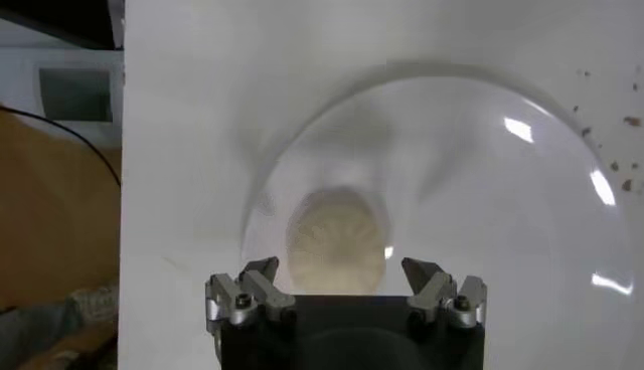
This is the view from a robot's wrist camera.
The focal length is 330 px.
The plate at x=473, y=181 has a depth from the camera of 11.2 inches.
In this image, the depth of the spot at x=450, y=178 is roughly 11.2 inches.
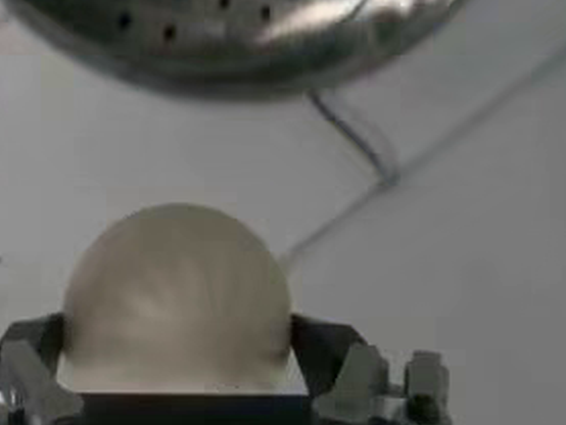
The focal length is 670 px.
The spot at x=23, y=146 has a depth from the camera of 18.5 inches.
In this image, the depth of the spot at x=466, y=354 is roughly 28.0 inches.
